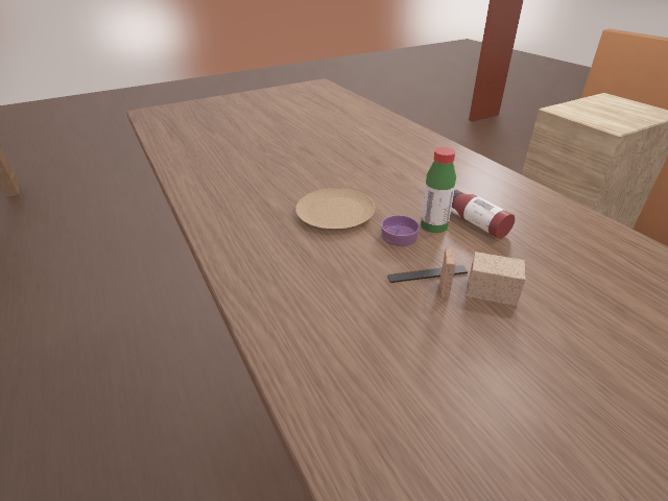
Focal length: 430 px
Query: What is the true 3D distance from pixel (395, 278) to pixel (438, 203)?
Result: 14.7cm
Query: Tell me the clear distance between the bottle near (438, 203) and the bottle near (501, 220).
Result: 2.1cm
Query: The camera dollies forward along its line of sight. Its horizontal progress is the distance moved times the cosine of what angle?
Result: 36 degrees
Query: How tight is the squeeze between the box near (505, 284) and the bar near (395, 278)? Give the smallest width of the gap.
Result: 0.9cm
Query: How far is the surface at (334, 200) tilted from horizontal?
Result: 1 degree
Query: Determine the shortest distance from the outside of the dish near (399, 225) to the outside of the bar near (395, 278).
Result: 6.4cm
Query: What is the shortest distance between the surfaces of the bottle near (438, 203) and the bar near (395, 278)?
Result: 8.9cm
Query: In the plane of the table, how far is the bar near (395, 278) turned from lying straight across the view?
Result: 10 degrees
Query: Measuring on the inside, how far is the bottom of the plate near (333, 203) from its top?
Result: 0.8cm
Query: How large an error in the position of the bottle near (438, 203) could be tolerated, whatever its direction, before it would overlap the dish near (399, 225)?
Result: 1.6cm
